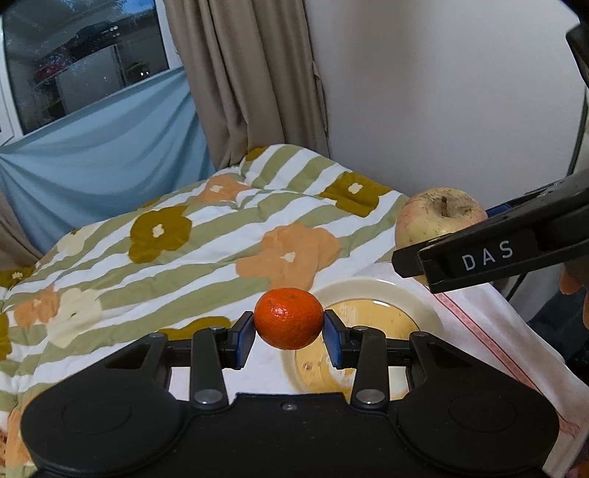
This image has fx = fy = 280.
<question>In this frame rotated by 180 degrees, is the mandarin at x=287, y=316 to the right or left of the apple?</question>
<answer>right</answer>
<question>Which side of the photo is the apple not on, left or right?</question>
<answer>left</answer>
